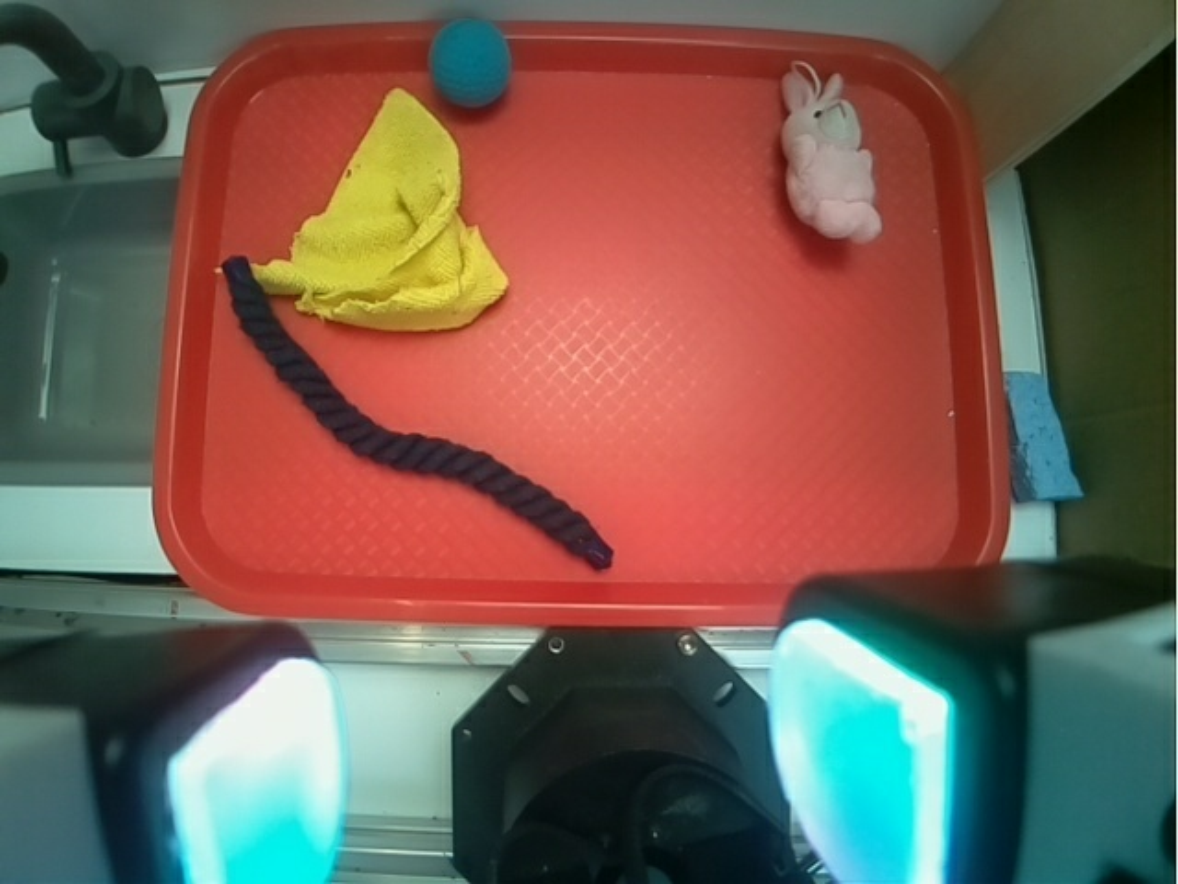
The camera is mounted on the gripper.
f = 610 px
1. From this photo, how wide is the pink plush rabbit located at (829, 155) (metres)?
0.038 m
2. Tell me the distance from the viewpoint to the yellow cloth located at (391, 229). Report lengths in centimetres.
28.2 cm
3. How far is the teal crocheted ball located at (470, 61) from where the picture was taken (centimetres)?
27.8 cm
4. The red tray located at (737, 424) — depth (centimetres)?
29.1 cm
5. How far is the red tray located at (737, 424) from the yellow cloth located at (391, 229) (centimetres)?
18.8 cm
